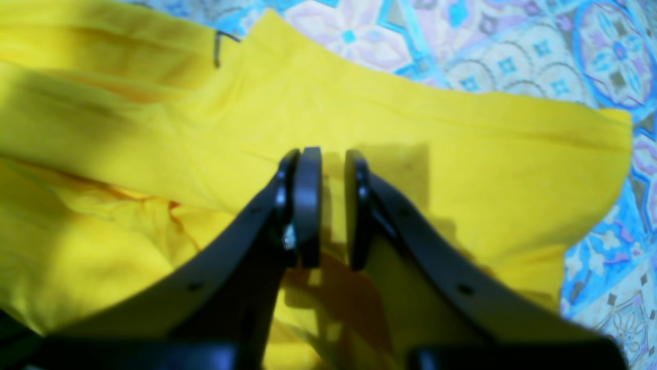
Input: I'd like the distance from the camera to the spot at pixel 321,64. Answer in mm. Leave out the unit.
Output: 156
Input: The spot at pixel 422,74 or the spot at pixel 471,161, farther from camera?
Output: spot at pixel 422,74
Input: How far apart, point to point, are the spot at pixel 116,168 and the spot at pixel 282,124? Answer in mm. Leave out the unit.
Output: 82
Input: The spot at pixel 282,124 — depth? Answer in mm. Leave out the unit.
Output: 148
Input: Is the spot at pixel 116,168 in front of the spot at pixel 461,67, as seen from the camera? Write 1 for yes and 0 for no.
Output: 1
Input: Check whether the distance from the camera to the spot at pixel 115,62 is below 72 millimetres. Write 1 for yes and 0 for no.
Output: 0
